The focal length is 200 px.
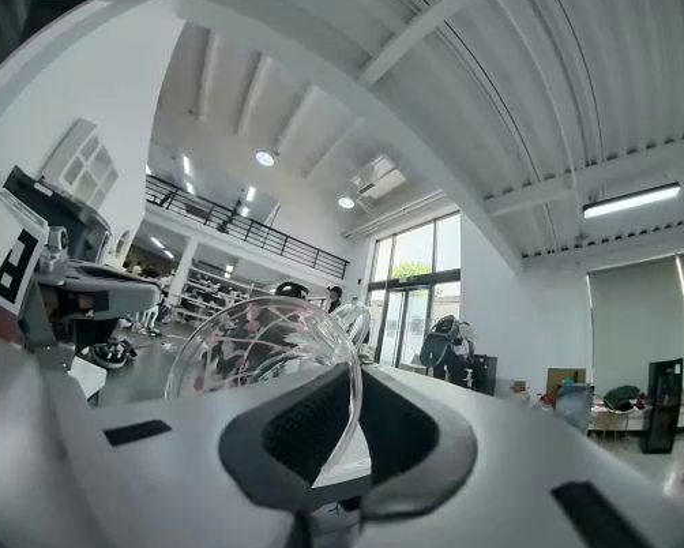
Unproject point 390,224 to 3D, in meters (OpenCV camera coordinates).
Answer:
(1.635, -1.685, 6.696)

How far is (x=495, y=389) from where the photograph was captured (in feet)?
9.130

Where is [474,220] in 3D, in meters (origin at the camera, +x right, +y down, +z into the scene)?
(1.555, -0.622, 2.077)

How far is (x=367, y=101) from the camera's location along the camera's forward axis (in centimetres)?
115.2

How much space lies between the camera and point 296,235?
23.373ft

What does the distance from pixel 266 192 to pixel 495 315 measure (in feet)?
24.117

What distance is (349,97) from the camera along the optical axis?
1.145 metres

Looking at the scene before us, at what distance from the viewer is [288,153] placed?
20.339 ft

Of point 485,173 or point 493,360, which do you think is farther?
point 493,360

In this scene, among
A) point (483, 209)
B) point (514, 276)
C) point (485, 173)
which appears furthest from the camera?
point (514, 276)

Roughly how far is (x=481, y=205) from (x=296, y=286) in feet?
6.981

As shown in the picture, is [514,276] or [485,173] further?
[514,276]

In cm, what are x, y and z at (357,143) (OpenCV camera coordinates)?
(41.0, -375.5, 526.2)

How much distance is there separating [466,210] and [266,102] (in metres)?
6.108

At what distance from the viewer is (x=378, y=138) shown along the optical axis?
488.0 cm

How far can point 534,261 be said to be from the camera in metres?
2.803

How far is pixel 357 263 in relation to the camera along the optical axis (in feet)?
24.997

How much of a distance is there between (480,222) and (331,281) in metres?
5.966

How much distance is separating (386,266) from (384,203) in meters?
2.166

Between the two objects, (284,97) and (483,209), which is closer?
(483,209)

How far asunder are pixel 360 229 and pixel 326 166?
8.337 feet

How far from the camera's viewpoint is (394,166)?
16.177 feet

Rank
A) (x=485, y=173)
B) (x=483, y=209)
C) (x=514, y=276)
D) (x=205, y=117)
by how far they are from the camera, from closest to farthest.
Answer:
(x=485, y=173), (x=483, y=209), (x=514, y=276), (x=205, y=117)
